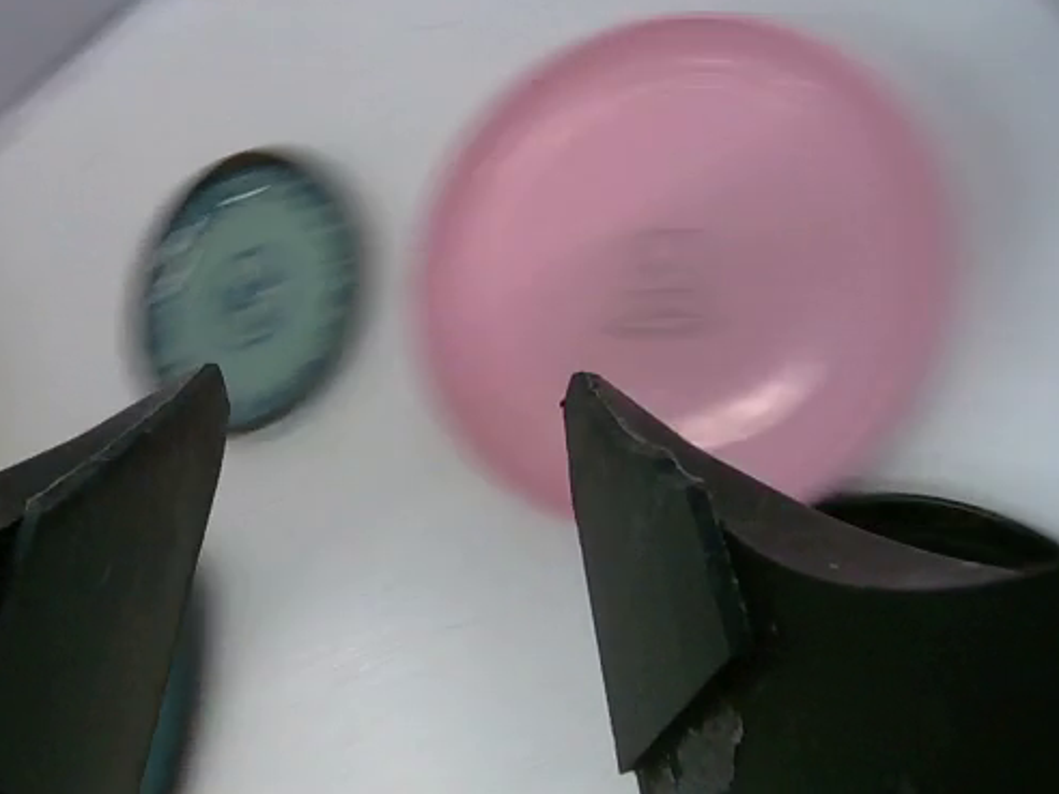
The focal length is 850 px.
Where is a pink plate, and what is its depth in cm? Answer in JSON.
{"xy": [694, 216], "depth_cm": 31.9}
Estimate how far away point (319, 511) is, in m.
0.380
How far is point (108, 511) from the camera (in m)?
0.097
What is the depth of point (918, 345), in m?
0.273
